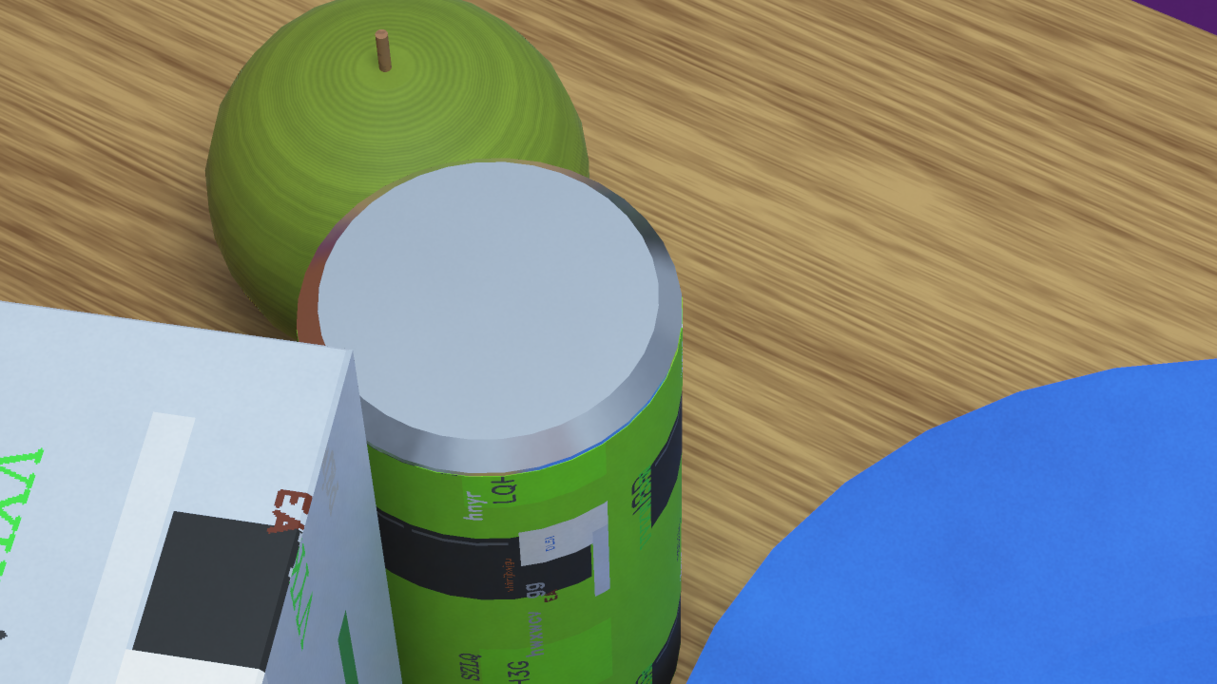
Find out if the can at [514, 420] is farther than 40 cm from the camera Yes.
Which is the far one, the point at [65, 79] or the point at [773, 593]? The point at [65, 79].
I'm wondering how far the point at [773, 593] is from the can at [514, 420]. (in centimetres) Around 11.7 cm.
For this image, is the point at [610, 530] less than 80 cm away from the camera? Yes.
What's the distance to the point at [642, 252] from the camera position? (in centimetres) Around 53.0 cm.
